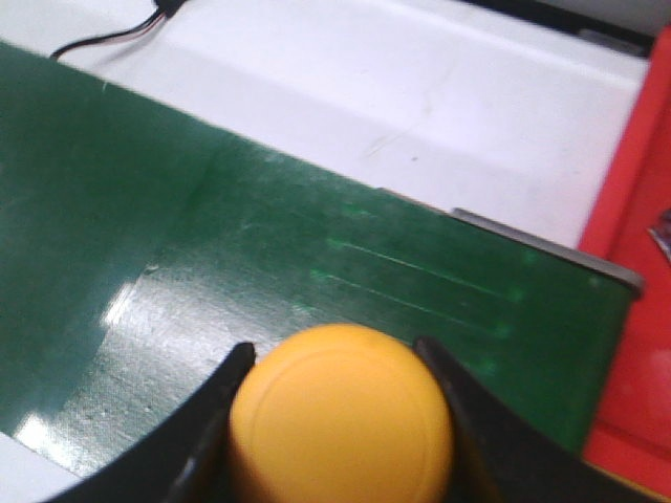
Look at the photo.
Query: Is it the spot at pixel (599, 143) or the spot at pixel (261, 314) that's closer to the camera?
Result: spot at pixel (261, 314)
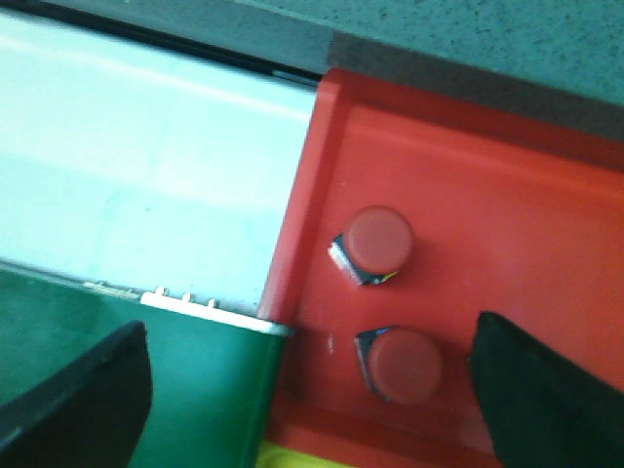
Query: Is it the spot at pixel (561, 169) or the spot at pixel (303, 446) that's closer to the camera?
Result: spot at pixel (303, 446)
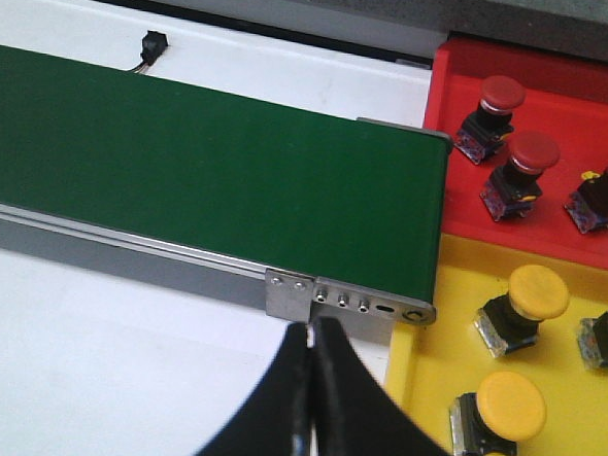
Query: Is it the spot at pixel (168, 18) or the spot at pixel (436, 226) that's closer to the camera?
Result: spot at pixel (436, 226)
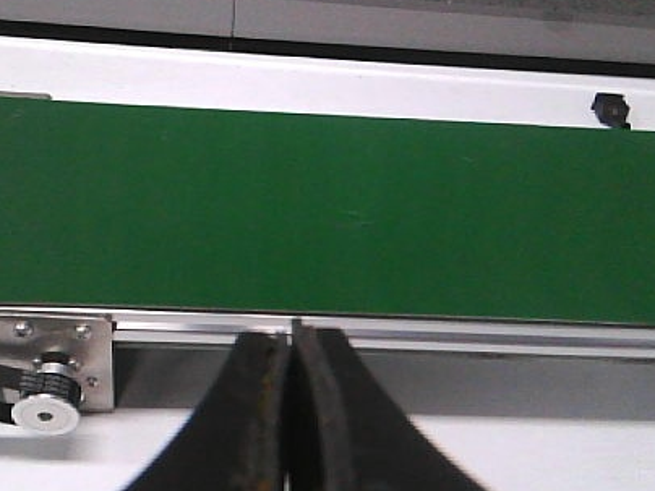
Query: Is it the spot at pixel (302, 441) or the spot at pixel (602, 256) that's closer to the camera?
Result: spot at pixel (302, 441)
